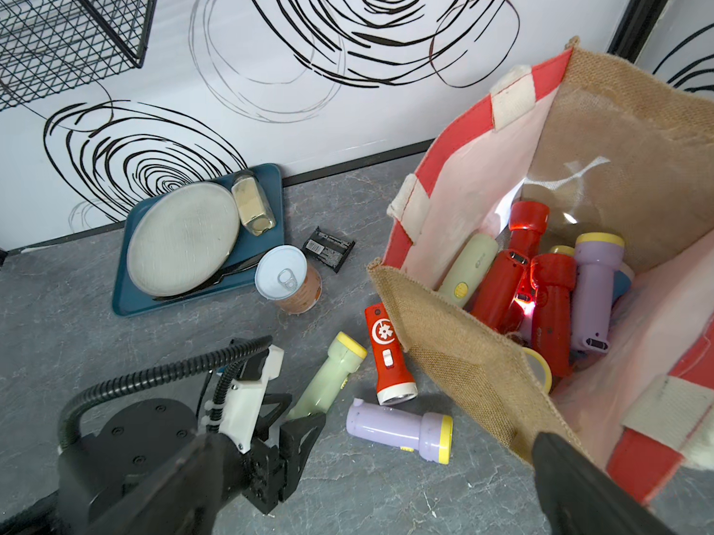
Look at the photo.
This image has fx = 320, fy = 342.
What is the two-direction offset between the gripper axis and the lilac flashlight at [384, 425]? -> Aligning the claw with the lilac flashlight at [384, 425] in the gripper's frame takes 0.3 centimetres to the right and 22.4 centimetres down.
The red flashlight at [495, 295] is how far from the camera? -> The red flashlight at [495, 295] sits about 35.7 centimetres away.
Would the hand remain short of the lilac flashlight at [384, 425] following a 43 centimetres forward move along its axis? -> no
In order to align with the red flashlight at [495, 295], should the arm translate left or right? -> Right, as far as I can tell.
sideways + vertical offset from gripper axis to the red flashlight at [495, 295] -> To line the gripper up with the red flashlight at [495, 295] in its own frame, it should move 12.7 centimetres to the right and 9.8 centimetres down.
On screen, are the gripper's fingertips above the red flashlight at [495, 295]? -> No.
